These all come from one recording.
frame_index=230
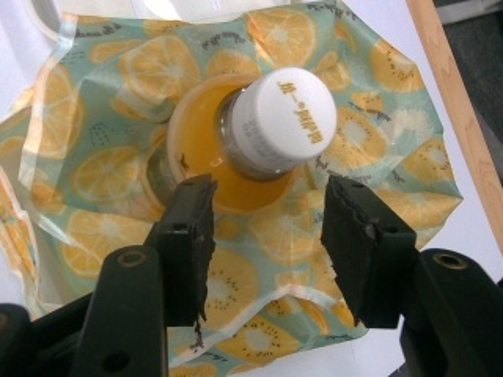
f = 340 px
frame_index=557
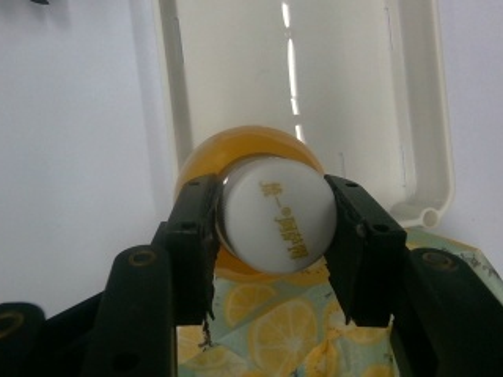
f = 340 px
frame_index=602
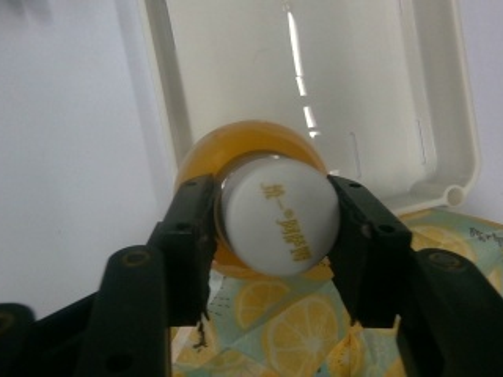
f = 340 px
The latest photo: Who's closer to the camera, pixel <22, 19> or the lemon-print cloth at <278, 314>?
lemon-print cloth at <278, 314>
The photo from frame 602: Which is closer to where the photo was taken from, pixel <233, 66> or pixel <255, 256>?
pixel <255, 256>
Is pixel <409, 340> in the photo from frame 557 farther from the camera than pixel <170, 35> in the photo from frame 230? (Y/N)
N
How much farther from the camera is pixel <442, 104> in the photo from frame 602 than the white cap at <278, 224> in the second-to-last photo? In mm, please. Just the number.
166
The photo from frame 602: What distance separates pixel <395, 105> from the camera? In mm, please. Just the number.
266
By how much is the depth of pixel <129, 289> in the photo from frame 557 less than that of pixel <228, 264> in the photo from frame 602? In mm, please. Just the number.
55
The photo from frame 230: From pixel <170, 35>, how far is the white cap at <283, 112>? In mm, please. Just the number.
110
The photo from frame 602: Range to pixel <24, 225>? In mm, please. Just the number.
228
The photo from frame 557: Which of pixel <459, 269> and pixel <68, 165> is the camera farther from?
pixel <68, 165>
